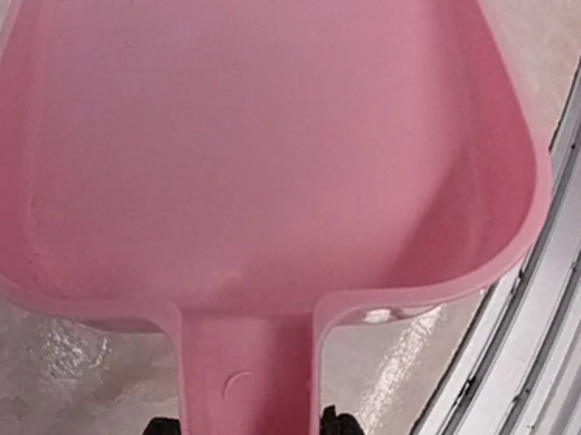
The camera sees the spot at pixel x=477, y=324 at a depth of 269 mm.
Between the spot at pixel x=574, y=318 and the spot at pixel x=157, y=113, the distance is 248 mm.
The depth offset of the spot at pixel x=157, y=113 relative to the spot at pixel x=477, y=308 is -125 mm.
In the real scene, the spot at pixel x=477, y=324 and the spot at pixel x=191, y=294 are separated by 185 mm, point to point.
